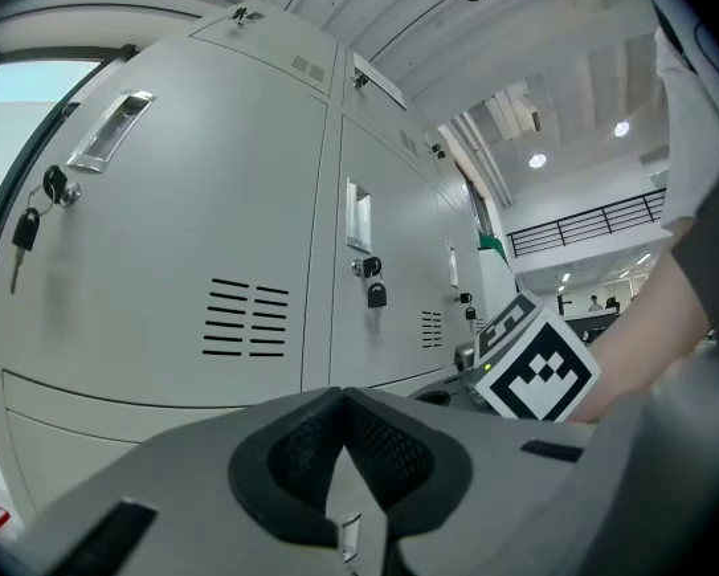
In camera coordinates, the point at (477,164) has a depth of 4151mm.
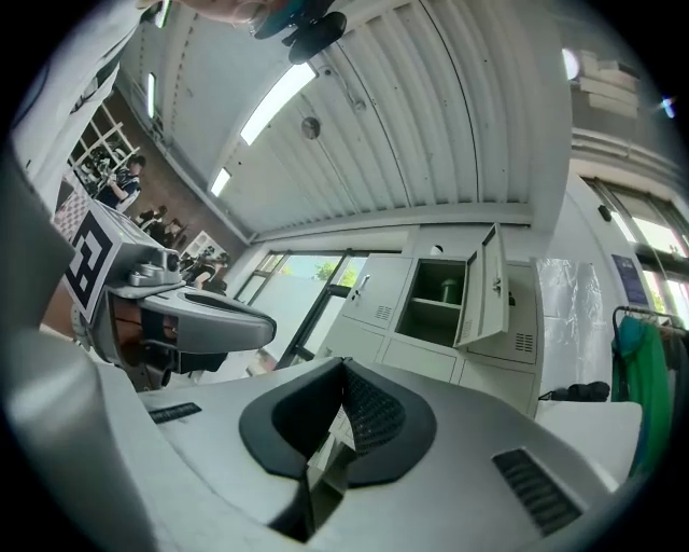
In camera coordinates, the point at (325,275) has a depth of 2397mm.
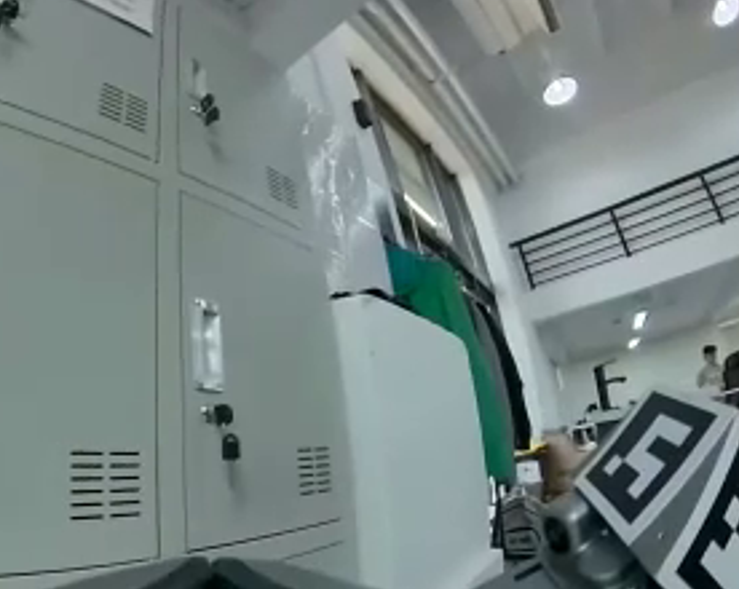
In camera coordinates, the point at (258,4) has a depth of 1564mm.
